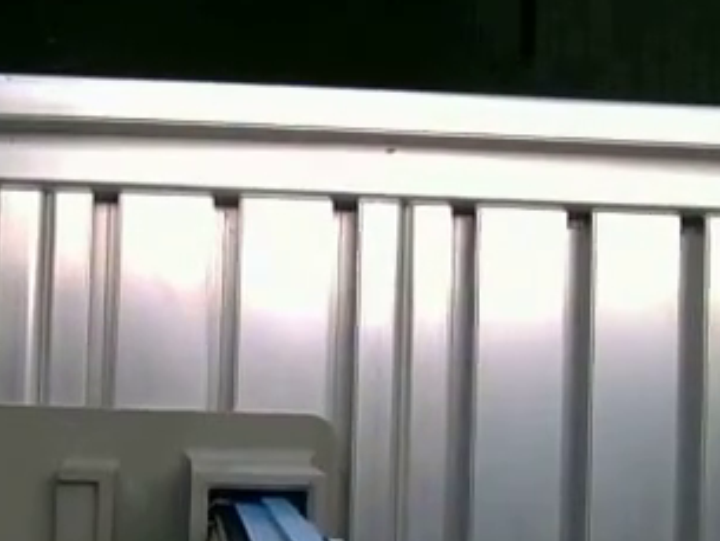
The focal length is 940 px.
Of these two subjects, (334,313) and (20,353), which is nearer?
(20,353)

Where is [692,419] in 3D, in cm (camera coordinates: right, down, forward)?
(11.1, 5.1, 32.9)

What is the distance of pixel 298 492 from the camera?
274 mm

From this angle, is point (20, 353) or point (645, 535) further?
point (645, 535)

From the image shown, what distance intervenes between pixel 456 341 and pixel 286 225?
6.9 cm

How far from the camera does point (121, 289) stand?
298mm

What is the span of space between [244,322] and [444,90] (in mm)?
901

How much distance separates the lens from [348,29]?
1147 mm

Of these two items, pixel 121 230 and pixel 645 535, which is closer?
pixel 121 230

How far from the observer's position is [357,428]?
0.306 m

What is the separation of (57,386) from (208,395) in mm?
49

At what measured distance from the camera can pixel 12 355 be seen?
0.289 metres

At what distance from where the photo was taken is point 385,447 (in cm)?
31.0

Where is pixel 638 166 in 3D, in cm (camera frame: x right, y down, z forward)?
(9.3, -3.4, 33.3)

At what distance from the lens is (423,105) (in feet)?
1.051

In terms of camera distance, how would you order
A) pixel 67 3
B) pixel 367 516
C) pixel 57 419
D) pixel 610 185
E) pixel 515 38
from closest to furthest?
pixel 57 419 < pixel 367 516 < pixel 610 185 < pixel 67 3 < pixel 515 38

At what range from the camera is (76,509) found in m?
0.275

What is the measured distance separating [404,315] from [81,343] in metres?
0.107

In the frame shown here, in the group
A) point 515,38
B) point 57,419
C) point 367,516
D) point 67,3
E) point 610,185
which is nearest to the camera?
point 57,419

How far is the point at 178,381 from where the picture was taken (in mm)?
298

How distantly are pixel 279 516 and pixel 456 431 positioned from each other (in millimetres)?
98

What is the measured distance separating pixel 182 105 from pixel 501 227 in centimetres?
11.4

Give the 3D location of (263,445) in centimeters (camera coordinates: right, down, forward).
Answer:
(-3.1, 5.6, 29.3)
